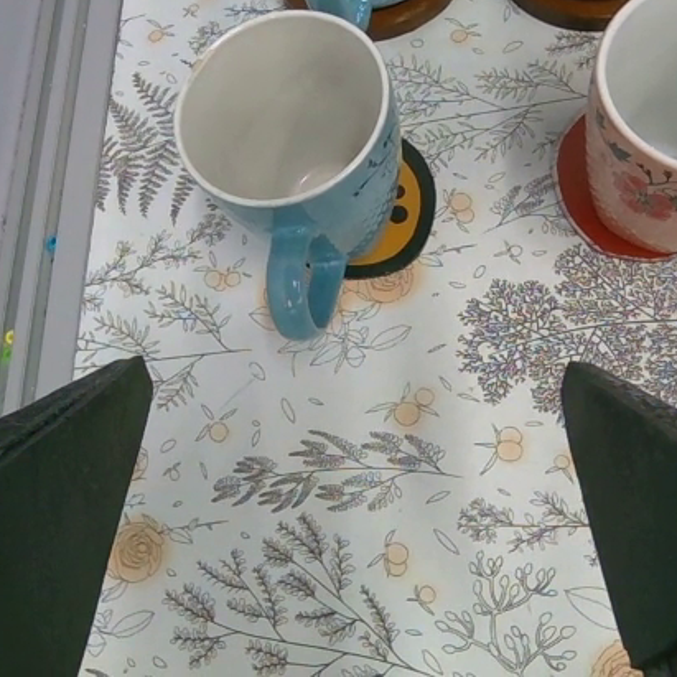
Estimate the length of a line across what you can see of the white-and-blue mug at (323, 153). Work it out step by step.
Physical size ~ 7.1 cm
Edge pixels: (224, 210), (396, 112)
Size in pixels = sqrt((396 - 224)**2 + (210 - 112)**2) = 198 px
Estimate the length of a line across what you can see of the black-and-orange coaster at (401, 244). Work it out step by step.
Physical size ~ 6.3 cm
Edge pixels: (376, 278), (426, 164)
Size in pixels = sqrt((426 - 376)**2 + (278 - 164)**2) = 124 px
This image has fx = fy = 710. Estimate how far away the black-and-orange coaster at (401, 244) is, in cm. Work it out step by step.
Depth = focal length * physical size / size in pixels = 710 * 6.3 / 124 = 36.1 cm
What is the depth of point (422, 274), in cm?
34.1
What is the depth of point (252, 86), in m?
0.29
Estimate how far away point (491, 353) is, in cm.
32.4
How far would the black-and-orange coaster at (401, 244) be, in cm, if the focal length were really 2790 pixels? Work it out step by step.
Depth = focal length * physical size / size in pixels = 2790 * 6.3 / 124 = 141.8 cm
